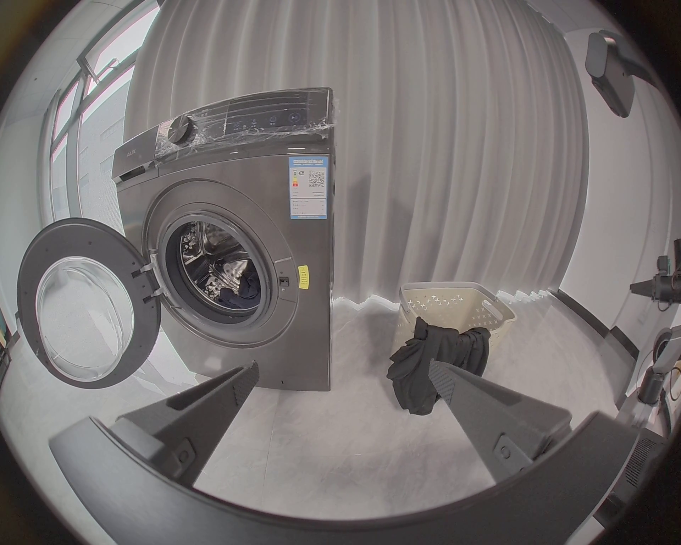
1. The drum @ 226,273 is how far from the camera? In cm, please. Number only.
70.9
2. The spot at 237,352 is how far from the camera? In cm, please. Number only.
48.9
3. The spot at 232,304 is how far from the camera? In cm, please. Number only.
53.7
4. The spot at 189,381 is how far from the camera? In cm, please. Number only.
54.5
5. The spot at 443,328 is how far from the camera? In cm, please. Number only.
41.2
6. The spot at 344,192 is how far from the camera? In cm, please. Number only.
85.7
